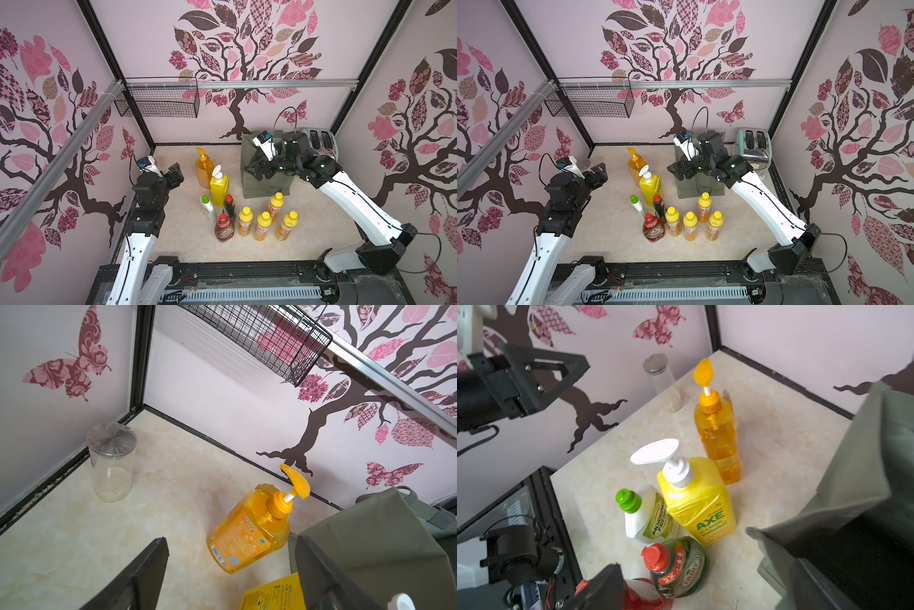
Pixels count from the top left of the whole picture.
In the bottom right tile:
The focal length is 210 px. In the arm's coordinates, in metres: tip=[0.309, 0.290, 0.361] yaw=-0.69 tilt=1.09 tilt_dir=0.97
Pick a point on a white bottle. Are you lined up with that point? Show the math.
White bottle: at (646, 516)
Going straight down, the gripper lands at: (742, 604)
Error right in the image ≈ -0.140 m
Error up in the image ≈ 0.108 m
Image right, in the arm's axes = (cos(yaw), sin(yaw)) = (cos(-0.69), sin(-0.69)) = (0.771, -0.637)
Image up, in the arm's axes = (-sin(yaw), cos(yaw)) = (0.637, 0.771)
Move = error right × image right + error up × image up = -0.140 × (0.771, -0.637) + 0.108 × (0.637, 0.771) = (-0.039, 0.172) m
Target = tip + move = (0.309, 0.290) + (-0.039, 0.172) = (0.270, 0.462) m
Distance to move = √((-0.039)² + 0.172²) = 0.176 m
Lined up (within 0.02 m)? 0.176 ≥ 0.02, so no
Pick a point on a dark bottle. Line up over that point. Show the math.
Dark bottle: at (678, 570)
Going straight down, the gripper lands at: (742, 604)
Error right in the image ≈ -0.075 m
Error up in the image ≈ 0.031 m
Image right, in the arm's axes = (cos(yaw), sin(yaw)) = (cos(-0.69), sin(-0.69)) = (0.771, -0.637)
Image up, in the arm's axes = (-sin(yaw), cos(yaw)) = (0.637, 0.771)
Move = error right × image right + error up × image up = -0.075 × (0.771, -0.637) + 0.031 × (0.637, 0.771) = (-0.038, 0.072) m
Target = tip + move = (0.309, 0.290) + (-0.038, 0.072) = (0.271, 0.362) m
Distance to move = √((-0.038)² + 0.072²) = 0.081 m
Already lined up (within 0.02 m)? 0.081 ≥ 0.02, so no
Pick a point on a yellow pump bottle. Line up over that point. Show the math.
Yellow pump bottle: at (700, 503)
Going straight down, the gripper lands at: (742, 604)
Error right in the image ≈ -0.036 m
Error up in the image ≈ 0.097 m
Image right, in the arm's axes = (cos(yaw), sin(yaw)) = (cos(-0.69), sin(-0.69)) = (0.771, -0.637)
Image up, in the arm's axes = (-sin(yaw), cos(yaw)) = (0.637, 0.771)
Move = error right × image right + error up × image up = -0.036 × (0.771, -0.637) + 0.097 × (0.637, 0.771) = (0.034, 0.098) m
Target = tip + move = (0.309, 0.290) + (0.034, 0.098) = (0.343, 0.388) m
Distance to move = √(0.034² + 0.098²) = 0.104 m
Already lined up (within 0.02 m)? 0.104 ≥ 0.02, so no
